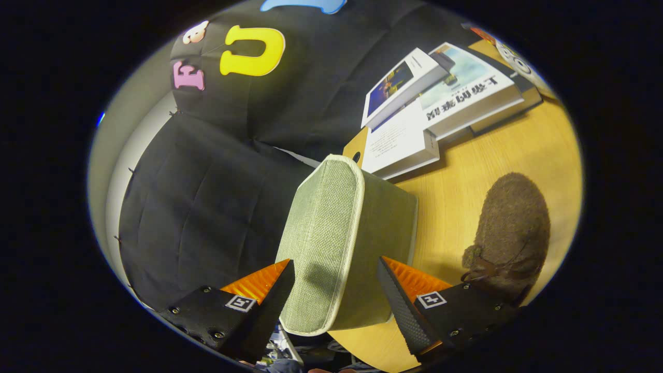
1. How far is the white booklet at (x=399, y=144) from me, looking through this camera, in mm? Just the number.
252
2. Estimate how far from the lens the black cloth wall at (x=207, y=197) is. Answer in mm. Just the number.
826
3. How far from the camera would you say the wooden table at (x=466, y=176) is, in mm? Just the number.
193
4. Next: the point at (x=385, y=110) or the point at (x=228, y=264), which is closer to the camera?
point at (x=385, y=110)
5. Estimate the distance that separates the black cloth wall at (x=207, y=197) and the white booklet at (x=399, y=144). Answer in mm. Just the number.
1071
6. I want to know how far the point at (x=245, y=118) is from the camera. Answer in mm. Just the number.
799
